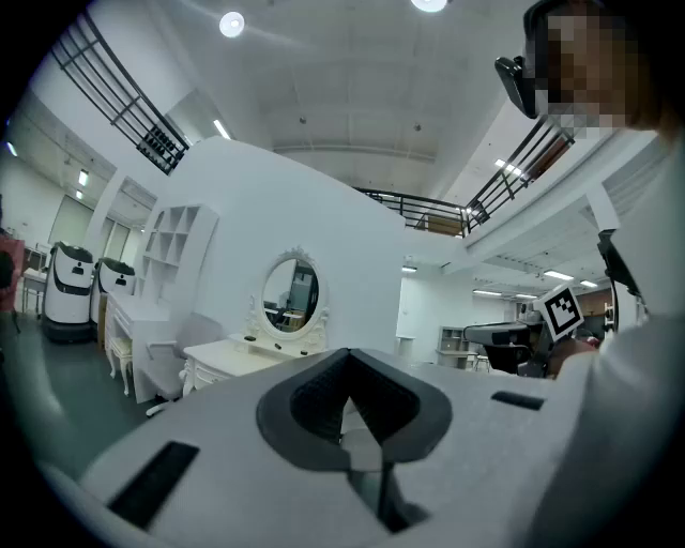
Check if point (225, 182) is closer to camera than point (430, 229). Yes.
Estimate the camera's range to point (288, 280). Somewhere near 4.0 ft.
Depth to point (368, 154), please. Somewhere near 14.7 ft.
